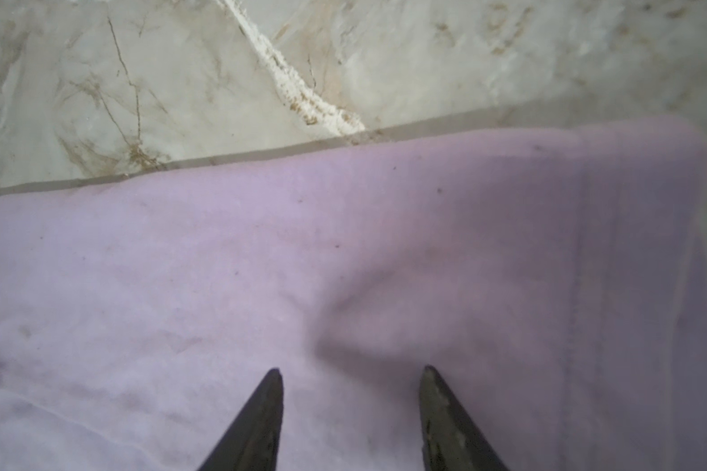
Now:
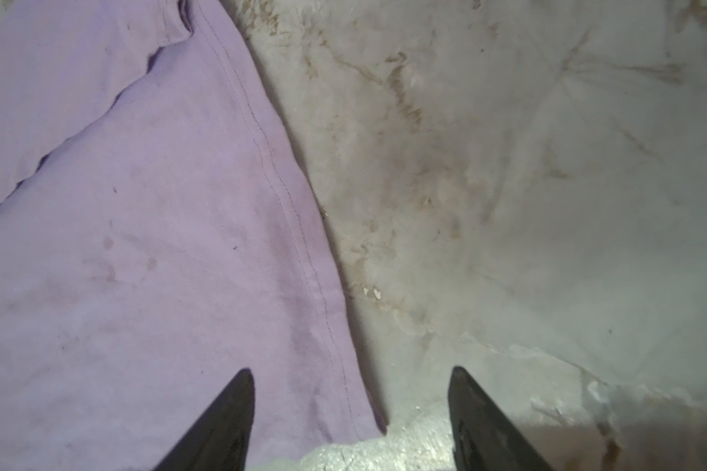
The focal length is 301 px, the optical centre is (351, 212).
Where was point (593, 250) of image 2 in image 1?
out of view
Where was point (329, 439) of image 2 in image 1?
out of view
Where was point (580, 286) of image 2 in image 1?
out of view
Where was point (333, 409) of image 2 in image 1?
out of view
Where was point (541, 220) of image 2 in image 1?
out of view
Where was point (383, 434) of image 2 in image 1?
out of view
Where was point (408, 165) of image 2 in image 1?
out of view
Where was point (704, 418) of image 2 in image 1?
out of view
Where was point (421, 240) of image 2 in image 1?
out of view
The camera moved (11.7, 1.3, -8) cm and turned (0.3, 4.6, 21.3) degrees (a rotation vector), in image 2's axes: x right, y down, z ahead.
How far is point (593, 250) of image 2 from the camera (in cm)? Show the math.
Match in image 1: out of view, so can't triangulate
Depth by eye ~ 11.9 cm
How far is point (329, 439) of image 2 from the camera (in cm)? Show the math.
Match in image 1: out of view, so can't triangulate
Depth by eye ~ 15.6 cm
